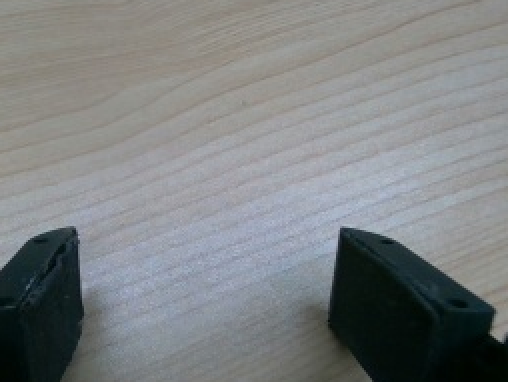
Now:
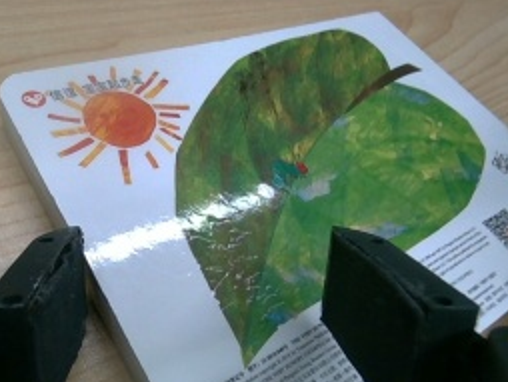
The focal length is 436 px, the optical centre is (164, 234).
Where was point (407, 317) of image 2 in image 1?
on the gripper
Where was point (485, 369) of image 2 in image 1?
on the gripper
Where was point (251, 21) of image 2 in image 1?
out of view
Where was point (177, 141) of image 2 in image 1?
out of view
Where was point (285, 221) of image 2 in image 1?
out of view
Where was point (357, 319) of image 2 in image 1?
on the gripper
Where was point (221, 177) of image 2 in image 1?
out of view
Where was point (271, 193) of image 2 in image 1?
out of view
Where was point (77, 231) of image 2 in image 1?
on the gripper
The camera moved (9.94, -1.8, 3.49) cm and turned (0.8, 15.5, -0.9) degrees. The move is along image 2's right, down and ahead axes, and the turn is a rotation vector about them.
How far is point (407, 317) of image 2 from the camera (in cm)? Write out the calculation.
In image 1: it moves with the camera, so can't triangulate
Depth by eye ≈ 6.7 cm
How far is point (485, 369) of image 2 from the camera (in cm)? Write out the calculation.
In image 1: it moves with the camera, so can't triangulate
Depth by eye ≈ 5.9 cm
